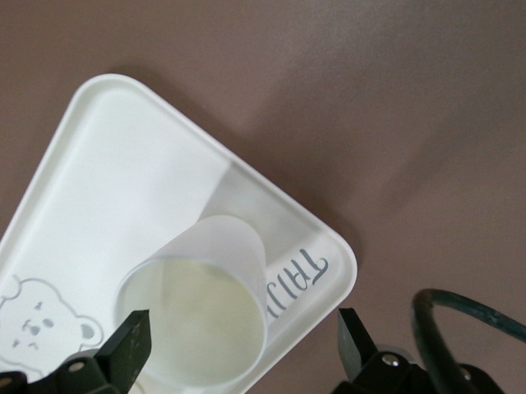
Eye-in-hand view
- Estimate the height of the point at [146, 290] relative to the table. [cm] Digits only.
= 7
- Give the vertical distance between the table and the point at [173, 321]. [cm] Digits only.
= 6
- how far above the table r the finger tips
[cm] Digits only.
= 7
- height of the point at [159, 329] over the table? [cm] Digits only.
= 7
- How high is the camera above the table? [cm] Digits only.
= 21
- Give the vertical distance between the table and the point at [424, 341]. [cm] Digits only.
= 12
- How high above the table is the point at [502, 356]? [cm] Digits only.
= 0
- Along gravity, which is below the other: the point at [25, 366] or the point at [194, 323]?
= point at [25, 366]
